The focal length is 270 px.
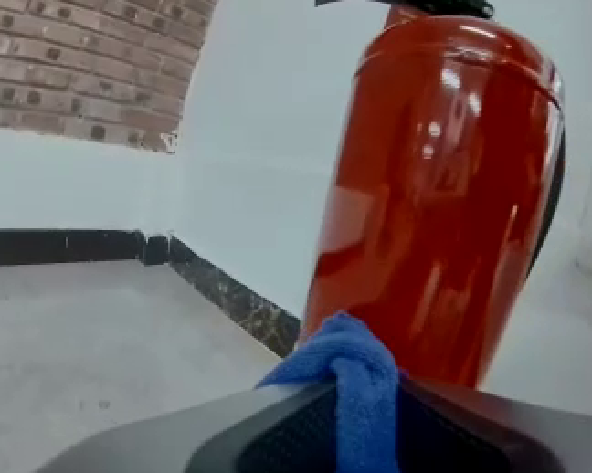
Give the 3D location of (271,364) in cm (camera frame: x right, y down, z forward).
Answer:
(-5.0, 22.7, 47.2)

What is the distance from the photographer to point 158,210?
2.815ft

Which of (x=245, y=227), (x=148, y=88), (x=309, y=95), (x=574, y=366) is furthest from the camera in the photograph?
(x=148, y=88)

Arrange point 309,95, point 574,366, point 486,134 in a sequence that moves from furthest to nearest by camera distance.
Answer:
point 309,95 > point 574,366 > point 486,134

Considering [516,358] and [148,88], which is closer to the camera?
[516,358]

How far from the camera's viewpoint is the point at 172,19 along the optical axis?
2.456ft

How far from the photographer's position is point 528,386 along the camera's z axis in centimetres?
21.4

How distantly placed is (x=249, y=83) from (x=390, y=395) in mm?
706

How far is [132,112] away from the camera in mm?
781

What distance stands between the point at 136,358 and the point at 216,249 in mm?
304

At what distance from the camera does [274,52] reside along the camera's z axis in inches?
22.53

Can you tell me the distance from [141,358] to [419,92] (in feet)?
1.687

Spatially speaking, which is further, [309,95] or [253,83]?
[253,83]

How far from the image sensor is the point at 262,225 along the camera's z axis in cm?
54.7

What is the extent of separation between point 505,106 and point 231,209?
58.4 centimetres

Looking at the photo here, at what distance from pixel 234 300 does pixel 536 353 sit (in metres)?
0.547

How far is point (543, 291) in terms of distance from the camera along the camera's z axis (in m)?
0.216

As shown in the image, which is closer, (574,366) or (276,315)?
(574,366)

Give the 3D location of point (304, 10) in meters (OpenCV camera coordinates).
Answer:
(-0.006, -0.496, 0.516)

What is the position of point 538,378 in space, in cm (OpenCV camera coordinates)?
(26.0, 16.2, 20.7)

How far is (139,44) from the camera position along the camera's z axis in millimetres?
721

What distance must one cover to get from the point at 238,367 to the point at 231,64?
2.402ft

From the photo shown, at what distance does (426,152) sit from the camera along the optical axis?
0.109 metres
